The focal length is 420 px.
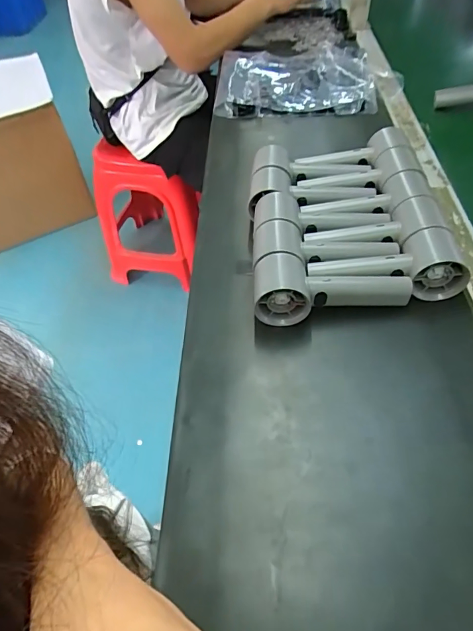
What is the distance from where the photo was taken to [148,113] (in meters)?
1.073

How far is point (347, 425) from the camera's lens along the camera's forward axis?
0.372 m

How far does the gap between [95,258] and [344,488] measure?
1.534m

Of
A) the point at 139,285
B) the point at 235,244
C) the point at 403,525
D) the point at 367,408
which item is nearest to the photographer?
the point at 403,525

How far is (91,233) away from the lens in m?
1.682

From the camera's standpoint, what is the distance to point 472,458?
0.346 meters

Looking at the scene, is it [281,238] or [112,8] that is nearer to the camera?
[281,238]

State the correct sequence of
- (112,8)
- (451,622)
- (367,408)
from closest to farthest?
(451,622) < (367,408) < (112,8)

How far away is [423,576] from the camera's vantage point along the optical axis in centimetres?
29.4

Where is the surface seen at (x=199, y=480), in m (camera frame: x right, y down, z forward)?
(-0.031, 0.137, 0.352)

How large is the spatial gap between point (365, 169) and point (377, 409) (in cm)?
32.6

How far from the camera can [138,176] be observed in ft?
4.081

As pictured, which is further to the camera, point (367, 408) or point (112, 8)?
point (112, 8)

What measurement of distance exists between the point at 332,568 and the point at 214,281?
0.314 metres

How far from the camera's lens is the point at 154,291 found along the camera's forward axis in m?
1.561

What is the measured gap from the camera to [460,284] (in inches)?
16.97

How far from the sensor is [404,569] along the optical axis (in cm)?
29.8

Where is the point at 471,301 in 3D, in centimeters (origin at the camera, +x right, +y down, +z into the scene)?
(24.0, -1.4, 43.3)

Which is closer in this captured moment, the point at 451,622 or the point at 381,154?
the point at 451,622

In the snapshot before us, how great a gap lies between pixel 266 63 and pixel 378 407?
2.486 feet

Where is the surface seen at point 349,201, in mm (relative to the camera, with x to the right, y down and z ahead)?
(138, -140, 518)

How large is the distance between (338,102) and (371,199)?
0.318 metres

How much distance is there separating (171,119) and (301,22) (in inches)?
14.76
